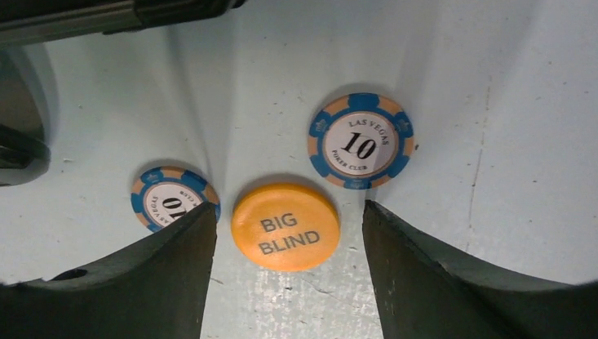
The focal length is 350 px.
**Question:** Quick sanity check: point (573, 34) more than 28 centimeters out from the camera? Answer yes or no.
**Answer:** No

**Question:** Quick sanity check: point (418, 91) more than 5 centimeters out from the camera? Answer yes or no.
**Answer:** Yes

**Question:** Quick sanity check: point (375, 42) more than 7 centimeters out from the camera? Answer yes or no.
**Answer:** Yes

**Question:** Quick sanity check: point (51, 220) more than 7 centimeters out from the camera? Answer yes or no.
**Answer:** Yes

**Question:** Quick sanity check: point (70, 197) more than 6 centimeters out from the camera? Answer yes or no.
**Answer:** Yes

